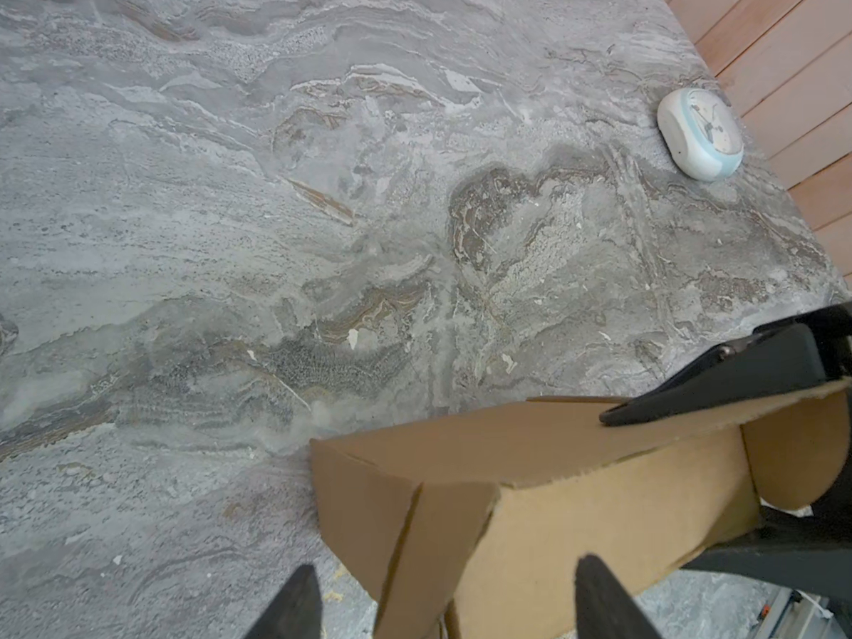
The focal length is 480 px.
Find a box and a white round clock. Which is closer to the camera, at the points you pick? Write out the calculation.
Box: pixel (469, 505), depth ≈ 11.2 cm
White round clock: pixel (697, 122), depth ≈ 51.7 cm
Depths: 11.2 < 51.7
Closer to the camera: box
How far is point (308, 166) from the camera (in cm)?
34.2
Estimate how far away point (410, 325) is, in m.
0.334
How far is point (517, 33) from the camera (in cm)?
49.4
